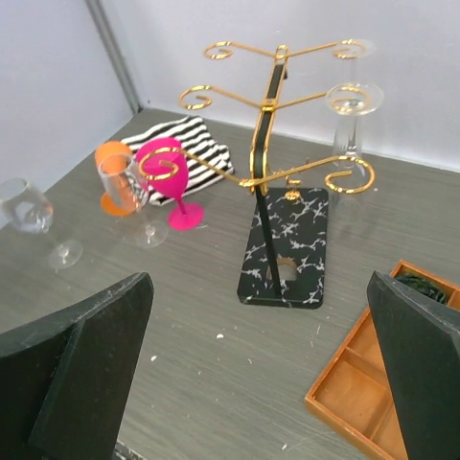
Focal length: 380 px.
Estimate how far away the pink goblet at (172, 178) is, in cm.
72.1
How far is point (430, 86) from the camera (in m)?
0.69
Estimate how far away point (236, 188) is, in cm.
80.8
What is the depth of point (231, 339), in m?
0.58
